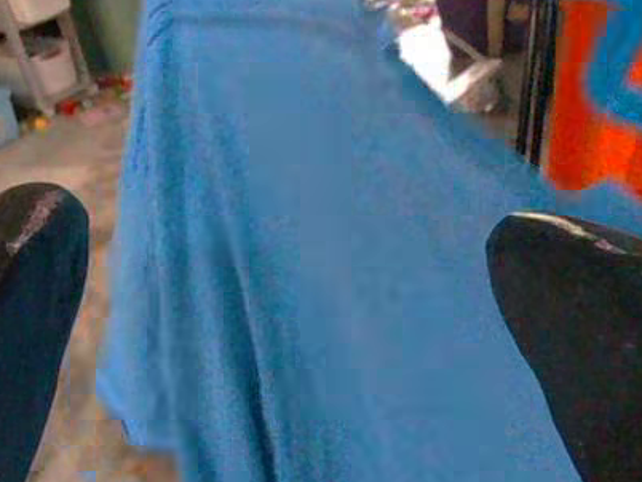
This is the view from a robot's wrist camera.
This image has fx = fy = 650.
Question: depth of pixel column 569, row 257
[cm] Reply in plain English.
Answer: Pixel column 569, row 257 sits 9 cm from the camera.

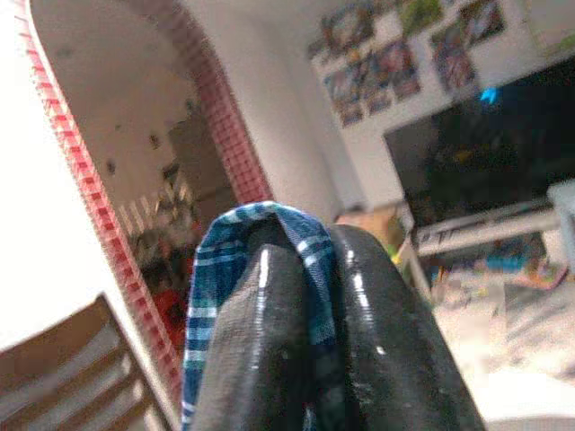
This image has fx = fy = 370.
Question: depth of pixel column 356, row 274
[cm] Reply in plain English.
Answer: Pixel column 356, row 274 sits 7 cm from the camera.

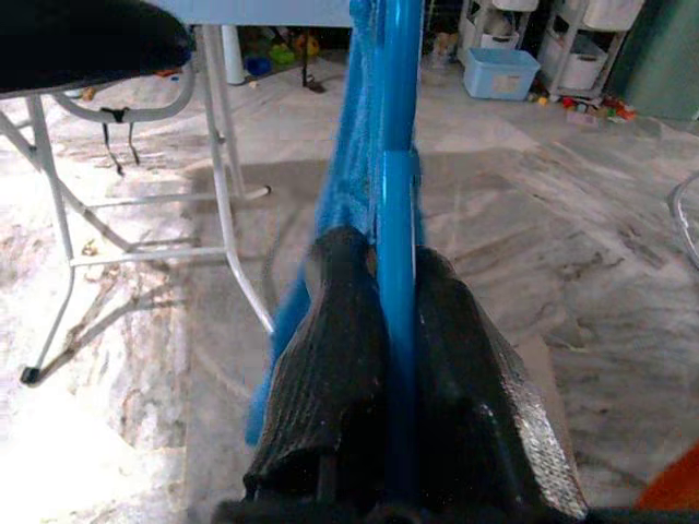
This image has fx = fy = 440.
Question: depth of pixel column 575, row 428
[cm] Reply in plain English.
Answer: Pixel column 575, row 428 sits 87 cm from the camera.

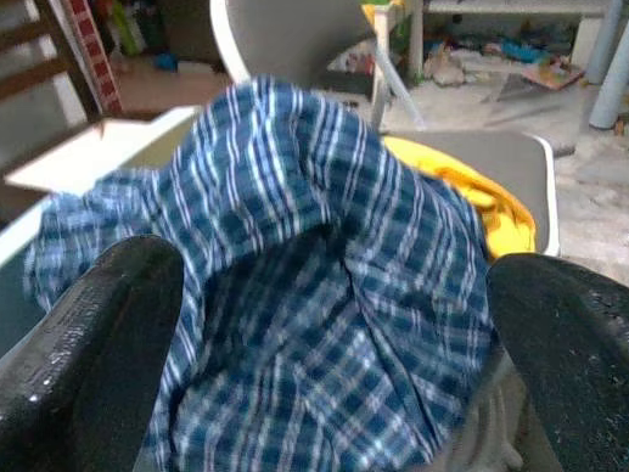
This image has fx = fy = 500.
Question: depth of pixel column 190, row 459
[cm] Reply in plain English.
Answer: Pixel column 190, row 459 sits 30 cm from the camera.

